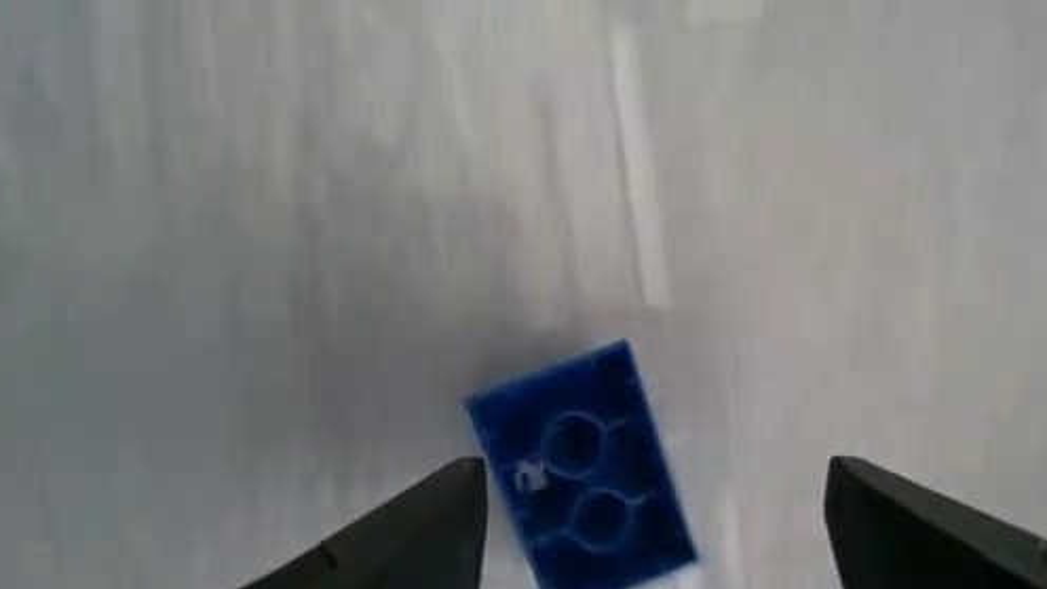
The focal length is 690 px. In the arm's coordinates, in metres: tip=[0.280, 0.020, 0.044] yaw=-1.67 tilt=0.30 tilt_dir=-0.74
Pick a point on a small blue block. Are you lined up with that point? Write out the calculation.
Small blue block: at (585, 480)
Spot straight below the gripper: (613, 454)
Offset right in the picture ≈ -0.006 m
Offset up in the picture ≈ -0.005 m
Picture right, in the arm's axes = (cos(yaw), sin(yaw)) = (cos(-1.67), sin(-1.67)) = (-0.099, -0.995)
Picture up, in the arm's axes = (-sin(yaw), cos(yaw)) = (0.995, -0.099)
Move = offset right × picture right + offset up × picture up = -0.006 × (-0.099, -0.995) + (-0.005) × (0.995, -0.099) = (-0.004, 0.006) m
New position = tip + move = (0.280, 0.020) + (-0.004, 0.006) = (0.276, 0.026) m
Length of the move = √((-0.004)² + 0.006²) = 0.007 m
Lined up (within 0.02 m)? 0.007 < 0.02, so yes
